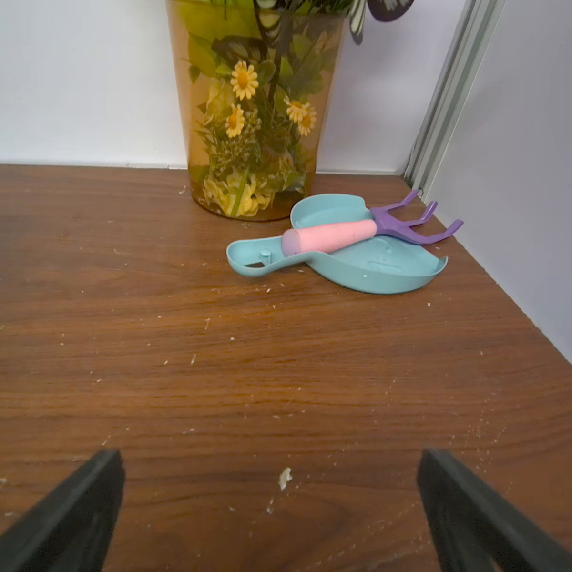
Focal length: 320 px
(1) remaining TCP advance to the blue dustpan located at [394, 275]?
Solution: Roughly 18.2 centimeters.
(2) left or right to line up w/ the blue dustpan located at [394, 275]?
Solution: Right.
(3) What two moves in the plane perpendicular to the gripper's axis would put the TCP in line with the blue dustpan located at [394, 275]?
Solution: Right by 10.6 centimeters; down by 2.2 centimeters.
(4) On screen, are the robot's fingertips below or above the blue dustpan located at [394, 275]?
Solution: Below.
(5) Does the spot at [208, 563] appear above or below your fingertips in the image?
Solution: Below.
